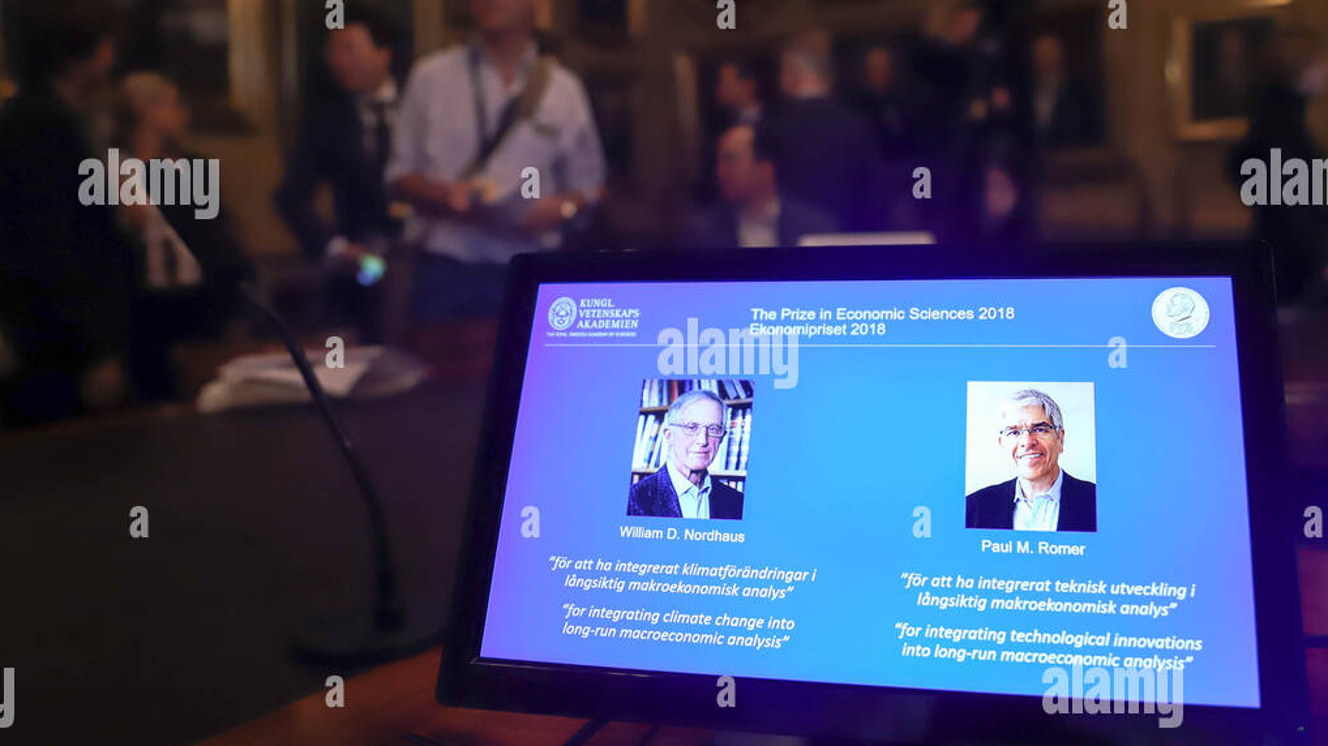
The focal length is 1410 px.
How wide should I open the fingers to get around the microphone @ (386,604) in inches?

Approximately 3.9 inches.

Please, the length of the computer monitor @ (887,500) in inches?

Around 18.2 inches long.

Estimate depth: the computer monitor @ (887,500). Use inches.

31.4 inches or so.

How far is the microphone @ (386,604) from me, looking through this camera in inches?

Roughly 41.6 inches.

